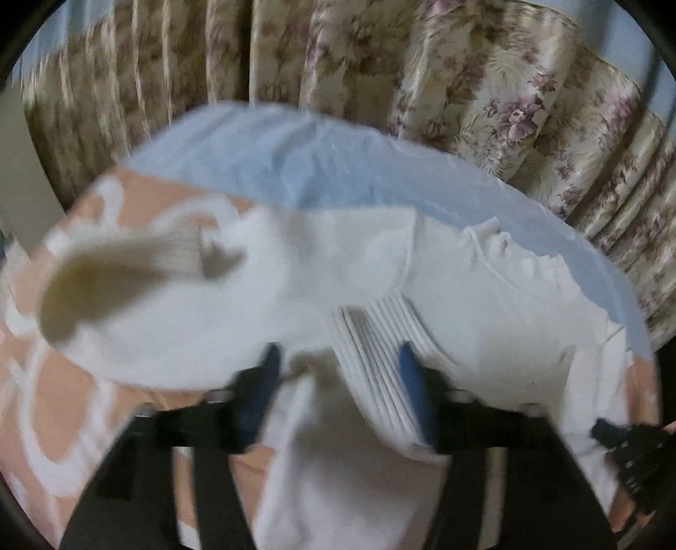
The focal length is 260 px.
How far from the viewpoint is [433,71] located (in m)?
0.372

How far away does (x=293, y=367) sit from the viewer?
14.9 centimetres

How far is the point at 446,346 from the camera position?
168mm

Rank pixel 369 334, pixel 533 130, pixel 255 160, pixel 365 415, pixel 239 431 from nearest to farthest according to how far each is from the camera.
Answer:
pixel 239 431 < pixel 365 415 < pixel 369 334 < pixel 255 160 < pixel 533 130

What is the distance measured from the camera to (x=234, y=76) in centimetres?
44.4

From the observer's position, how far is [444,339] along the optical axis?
17.1cm

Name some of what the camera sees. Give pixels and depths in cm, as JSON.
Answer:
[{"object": "ribbed sleeve cuff", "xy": [380, 351], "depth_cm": 15.0}, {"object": "sweater", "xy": [485, 321], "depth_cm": 18.6}]

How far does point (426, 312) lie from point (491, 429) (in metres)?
0.124

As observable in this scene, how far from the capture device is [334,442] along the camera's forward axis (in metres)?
0.123

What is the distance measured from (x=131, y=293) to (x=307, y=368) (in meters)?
0.147

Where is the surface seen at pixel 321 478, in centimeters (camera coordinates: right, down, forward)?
(-0.9, 10.9, 11.0)

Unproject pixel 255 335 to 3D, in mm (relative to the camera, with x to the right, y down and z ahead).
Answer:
(-49, 35, 147)

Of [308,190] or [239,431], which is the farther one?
[308,190]

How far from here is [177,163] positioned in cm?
24.3

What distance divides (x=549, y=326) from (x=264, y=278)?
0.886 ft

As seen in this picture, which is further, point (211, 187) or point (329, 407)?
point (211, 187)

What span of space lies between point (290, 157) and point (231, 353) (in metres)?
0.226

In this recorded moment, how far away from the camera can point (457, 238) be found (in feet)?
0.765
